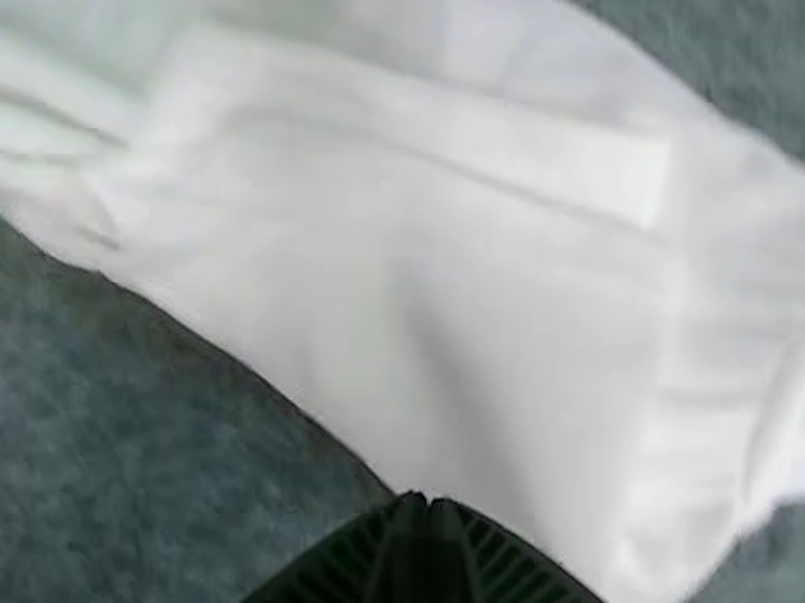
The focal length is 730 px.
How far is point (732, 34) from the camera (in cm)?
19.7
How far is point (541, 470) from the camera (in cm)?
16.4
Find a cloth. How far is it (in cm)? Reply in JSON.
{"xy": [581, 313], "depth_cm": 17.0}
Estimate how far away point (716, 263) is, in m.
0.176
